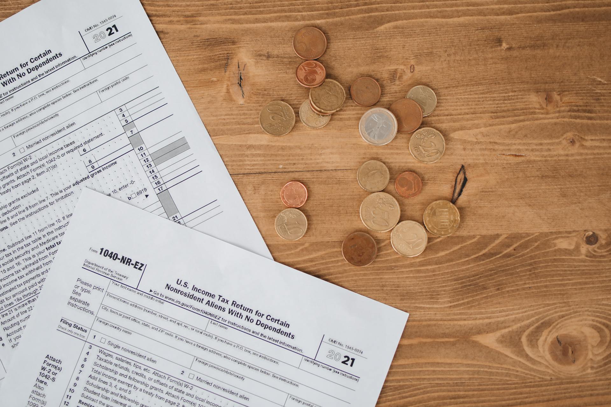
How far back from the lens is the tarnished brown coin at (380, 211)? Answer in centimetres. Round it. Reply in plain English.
The tarnished brown coin at (380, 211) appears at a camera distance of 40cm.
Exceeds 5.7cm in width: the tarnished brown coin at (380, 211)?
Nope
